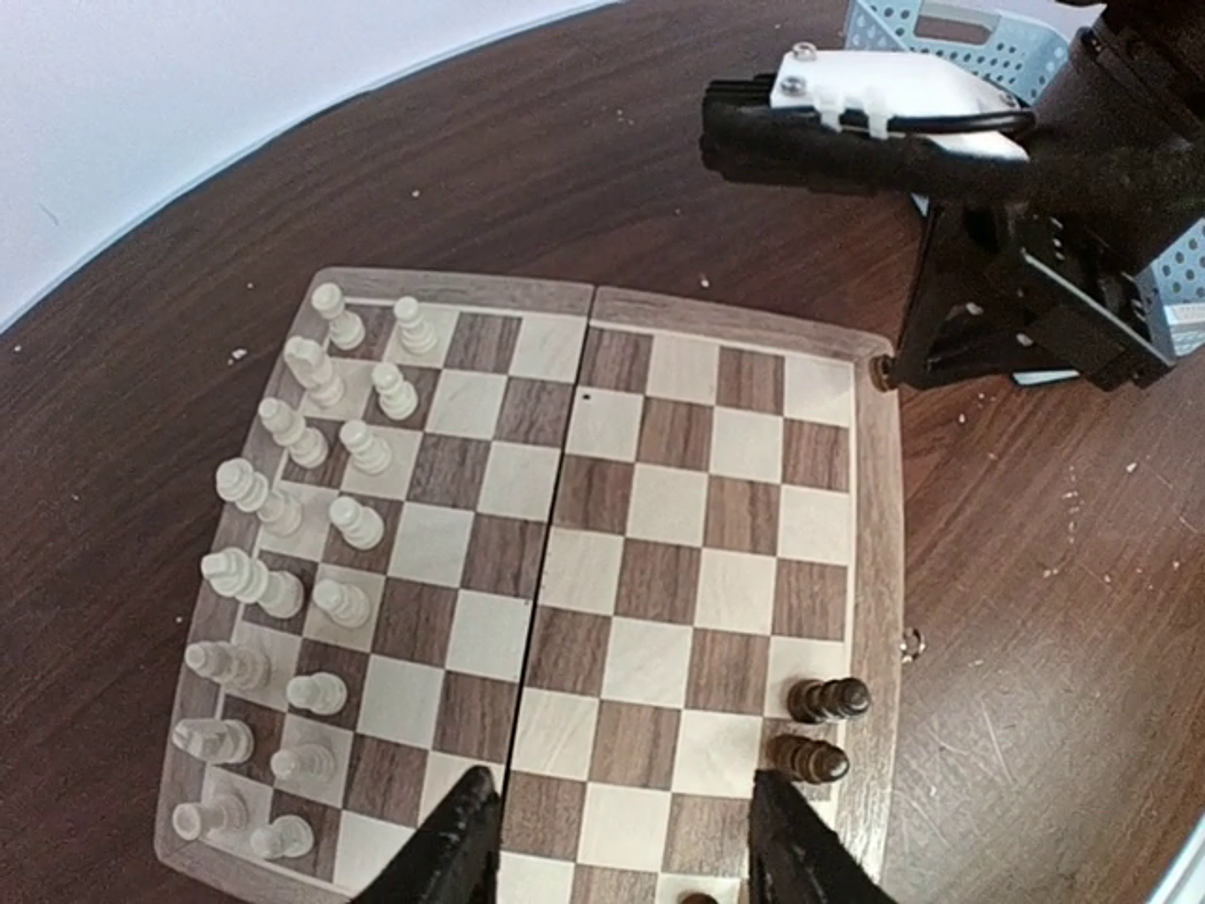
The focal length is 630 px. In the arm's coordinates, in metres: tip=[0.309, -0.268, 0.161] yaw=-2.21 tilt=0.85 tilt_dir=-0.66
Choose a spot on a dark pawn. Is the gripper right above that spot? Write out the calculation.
Dark pawn: at (814, 701)
Where the gripper would land: (616, 767)
Gap right in the picture ≈ 0.066 m
Gap up in the picture ≈ 0.022 m
Picture right, in the arm's axes = (cos(yaw), sin(yaw)) = (cos(-2.21), sin(-2.21)) = (-0.597, -0.803)
Picture up, in the arm's axes = (-sin(yaw), cos(yaw)) = (0.803, -0.597)
Move = gap right × picture right + gap up × picture up = 0.066 × (-0.597, -0.803) + 0.022 × (0.803, -0.597) = (-0.022, -0.066) m
Goal = tip + move = (0.309, -0.268) + (-0.022, -0.066) = (0.287, -0.334) m
Distance to move = √((-0.022)² + (-0.066)²) = 0.070 m
Lined up (within 0.02 m)? 0.070 ≥ 0.02, so no
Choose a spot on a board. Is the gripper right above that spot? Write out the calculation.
Board: at (637, 498)
Where the gripper would land: (616, 767)
Gap right in the picture ≈ 0.006 m
Gap up in the picture ≈ 0.102 m
Picture right, in the arm's axes = (cos(yaw), sin(yaw)) = (cos(-2.21), sin(-2.21)) = (-0.597, -0.803)
Picture up, in the arm's axes = (-sin(yaw), cos(yaw)) = (0.803, -0.597)
Move = gap right × picture right + gap up × picture up = 0.006 × (-0.597, -0.803) + 0.102 × (0.803, -0.597) = (0.078, -0.066) m
Goal = tip + move = (0.309, -0.268) + (0.078, -0.066) = (0.387, -0.334) m
Distance to move = √(0.078² + (-0.066)²) = 0.102 m
Lined up (within 0.02 m)? 0.102 ≥ 0.02, so no
